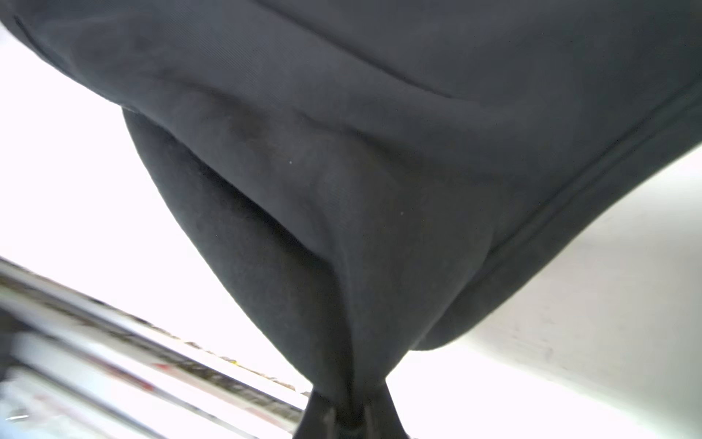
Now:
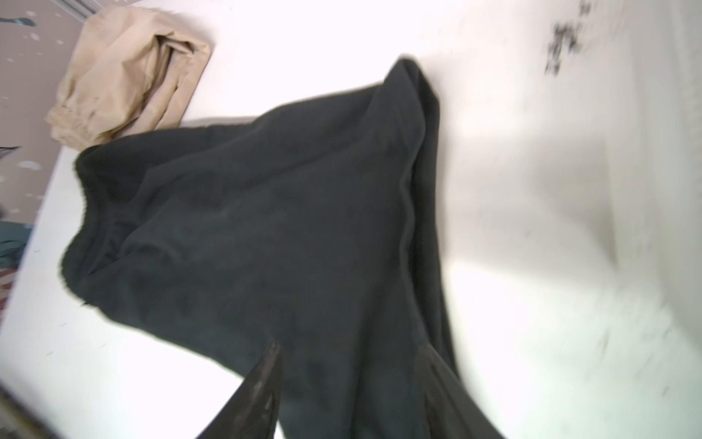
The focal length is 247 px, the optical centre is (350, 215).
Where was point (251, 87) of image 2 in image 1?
out of view
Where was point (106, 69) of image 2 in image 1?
out of view
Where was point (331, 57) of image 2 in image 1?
out of view
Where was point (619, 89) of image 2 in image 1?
out of view
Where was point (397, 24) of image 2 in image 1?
out of view
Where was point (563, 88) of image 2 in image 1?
out of view
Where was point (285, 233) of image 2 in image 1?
out of view
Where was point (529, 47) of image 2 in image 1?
out of view
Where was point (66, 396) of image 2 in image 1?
out of view
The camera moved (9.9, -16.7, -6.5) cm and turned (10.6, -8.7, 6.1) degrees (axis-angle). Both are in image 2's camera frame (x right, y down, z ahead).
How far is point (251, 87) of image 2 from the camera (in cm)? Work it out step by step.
Match in image 1: out of view, so can't triangulate
Depth ≈ 34.0 cm
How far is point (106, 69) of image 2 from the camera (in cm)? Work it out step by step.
Match in image 1: out of view, so can't triangulate
Depth ≈ 40.4 cm
